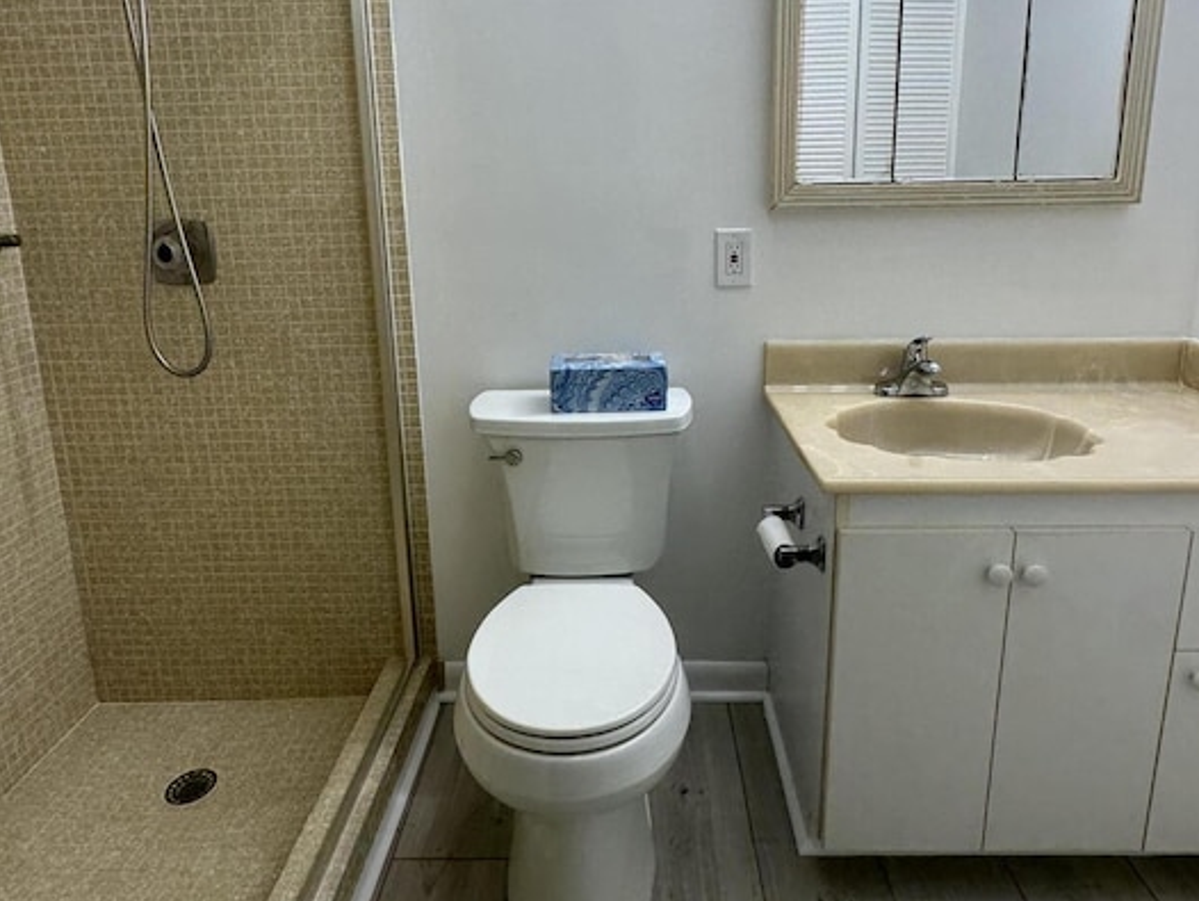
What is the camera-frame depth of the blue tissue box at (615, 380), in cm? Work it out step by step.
Edge pixels: (548, 384), (669, 384)
Actual size parallel to the image plane ≈ 23.2 cm
Apparent size = 669 - 548 = 121 px
Focal length ≈ 760 px
Distance from the camera = focal length × actual size / apparent size = 760 × 23.2 / 121 = 145.7 cm
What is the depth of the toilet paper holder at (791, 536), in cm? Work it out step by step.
Edge pixels: (790, 503), (790, 570)
Actual size parallel to the image plane ≈ 11.0 cm
Apparent size = 570 - 503 = 67 px
Distance from the camera = focal length × actual size / apparent size = 760 × 11.0 / 67 = 124.8 cm
